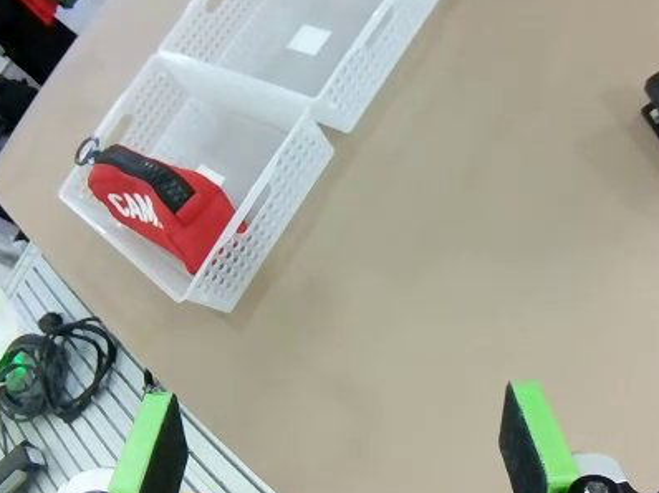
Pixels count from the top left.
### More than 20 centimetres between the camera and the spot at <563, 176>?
yes

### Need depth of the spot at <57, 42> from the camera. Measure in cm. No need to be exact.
Depth: 194 centimetres.

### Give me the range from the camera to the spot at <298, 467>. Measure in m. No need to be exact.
Approximately 0.48 metres.

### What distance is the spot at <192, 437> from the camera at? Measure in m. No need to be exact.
0.70 metres or so.

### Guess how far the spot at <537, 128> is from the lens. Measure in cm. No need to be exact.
50 centimetres, roughly.

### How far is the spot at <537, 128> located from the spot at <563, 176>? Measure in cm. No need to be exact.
My estimate is 5 centimetres.

